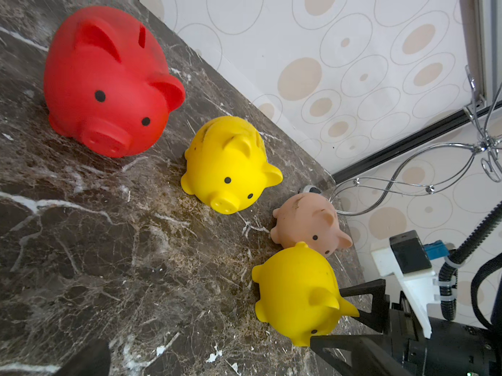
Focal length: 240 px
Is the pointing axis of your fingers within 2 inches of the pale pink piggy bank at pixel x=307, y=215?
1: Yes 2: No
Answer:
2
Give the along-axis distance from the fingertip plane to the pig at pixel x=230, y=173.
1: 13.0 inches 2: 7.6 inches
Answer:
2
Could you tell me how far to the left or right the red piggy bank at pixel x=112, y=92 is from the fingers?
1: right by 3.4 inches 2: left by 3.4 inches
Answer:
2
Which vertical way does the arm shift, in its camera's picture, to aim straight at the red piggy bank at pixel x=112, y=92?
1: up 2: down
Answer:
1
Up or down, and how much, to bring the fingers in line with the pig at pixel x=230, y=173 in the wrist camera picture? (in inches)
Answer:
up by 0.3 inches
How far forward is the red piggy bank at pixel x=112, y=92, measured from the fingertips along where the gripper points?
1: 10.2 inches 2: 5.4 inches 3: 2.8 inches
Answer:
2
